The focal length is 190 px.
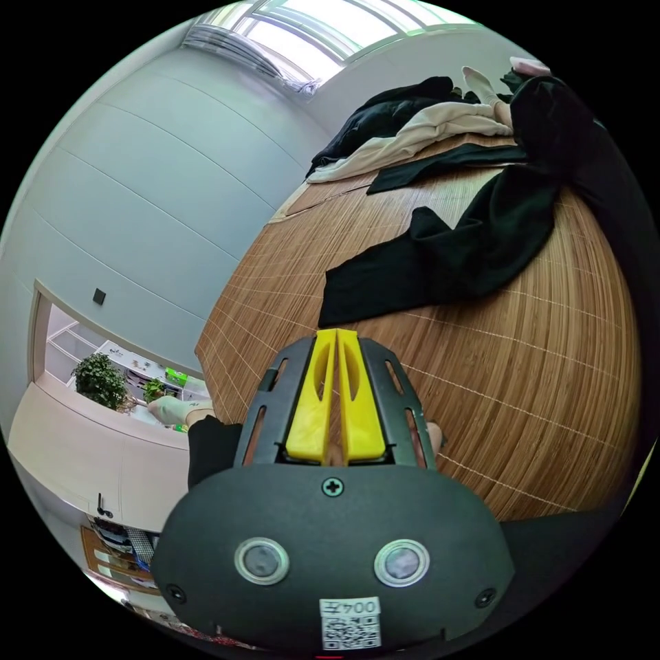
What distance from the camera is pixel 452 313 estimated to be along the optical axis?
236mm

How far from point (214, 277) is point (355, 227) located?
1536 millimetres

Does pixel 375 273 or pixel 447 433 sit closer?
pixel 447 433

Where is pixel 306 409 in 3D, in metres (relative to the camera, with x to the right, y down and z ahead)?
(-0.011, 0.030, 0.075)

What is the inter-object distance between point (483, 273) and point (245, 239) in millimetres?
1866

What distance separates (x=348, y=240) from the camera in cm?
46.1

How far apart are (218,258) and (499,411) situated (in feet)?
6.336

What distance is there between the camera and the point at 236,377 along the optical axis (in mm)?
542

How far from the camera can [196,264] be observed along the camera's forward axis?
1357mm

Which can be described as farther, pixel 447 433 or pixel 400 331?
pixel 400 331

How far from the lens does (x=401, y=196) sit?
40.3 centimetres

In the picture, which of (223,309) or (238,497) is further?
(223,309)

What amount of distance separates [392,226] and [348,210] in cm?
23.4

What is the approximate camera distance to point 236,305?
81.7 centimetres

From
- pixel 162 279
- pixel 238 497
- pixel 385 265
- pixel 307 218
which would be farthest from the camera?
pixel 162 279

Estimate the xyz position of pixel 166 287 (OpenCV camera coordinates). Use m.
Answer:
(-1.418, -0.401, 1.245)

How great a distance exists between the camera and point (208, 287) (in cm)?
149.0

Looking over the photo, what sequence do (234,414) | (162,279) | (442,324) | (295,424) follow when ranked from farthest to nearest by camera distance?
1. (162,279)
2. (234,414)
3. (442,324)
4. (295,424)

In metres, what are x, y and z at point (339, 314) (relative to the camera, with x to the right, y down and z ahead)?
(0.010, -0.038, 0.364)

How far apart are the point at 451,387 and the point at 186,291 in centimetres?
188.9

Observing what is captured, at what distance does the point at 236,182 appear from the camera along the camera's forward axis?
4.301ft

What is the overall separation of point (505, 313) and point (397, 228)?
27.9 cm

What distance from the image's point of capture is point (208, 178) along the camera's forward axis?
1139 mm
